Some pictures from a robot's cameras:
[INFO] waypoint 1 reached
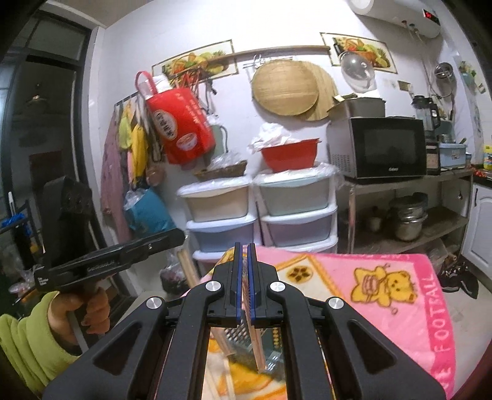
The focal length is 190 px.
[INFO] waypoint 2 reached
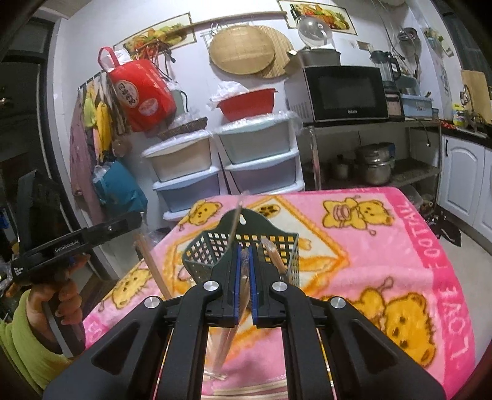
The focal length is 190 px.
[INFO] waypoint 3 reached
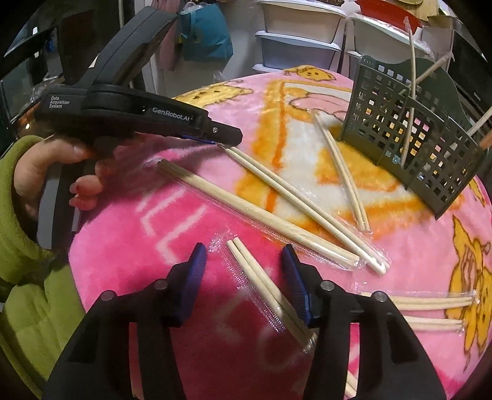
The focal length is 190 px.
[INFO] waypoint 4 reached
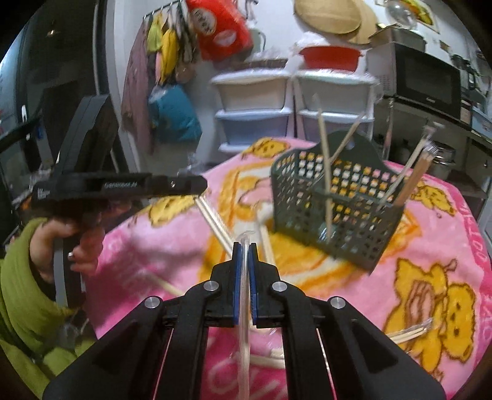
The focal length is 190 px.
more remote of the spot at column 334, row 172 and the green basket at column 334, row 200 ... spot at column 334, row 172
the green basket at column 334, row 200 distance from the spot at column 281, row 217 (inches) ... 3.7
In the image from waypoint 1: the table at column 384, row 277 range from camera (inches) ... 16.7
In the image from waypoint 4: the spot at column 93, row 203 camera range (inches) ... 5.4
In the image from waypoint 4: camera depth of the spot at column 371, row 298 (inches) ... 6.8
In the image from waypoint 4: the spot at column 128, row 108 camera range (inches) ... 39.2
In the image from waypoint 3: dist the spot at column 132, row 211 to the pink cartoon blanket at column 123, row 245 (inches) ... 1.3
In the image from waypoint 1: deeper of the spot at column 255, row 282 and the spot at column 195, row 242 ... spot at column 195, row 242
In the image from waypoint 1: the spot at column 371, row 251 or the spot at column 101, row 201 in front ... spot at column 371, row 251
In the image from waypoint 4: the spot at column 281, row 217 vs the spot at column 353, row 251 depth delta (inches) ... 2.4
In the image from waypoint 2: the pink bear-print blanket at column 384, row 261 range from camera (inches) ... 11.2
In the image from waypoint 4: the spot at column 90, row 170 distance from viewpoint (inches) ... 5.3
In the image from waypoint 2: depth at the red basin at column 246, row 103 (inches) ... 28.5
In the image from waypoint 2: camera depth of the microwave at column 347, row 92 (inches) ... 25.0
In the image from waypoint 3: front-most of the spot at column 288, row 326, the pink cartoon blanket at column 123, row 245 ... spot at column 288, row 326
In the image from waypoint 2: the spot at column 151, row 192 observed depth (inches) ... 45.3
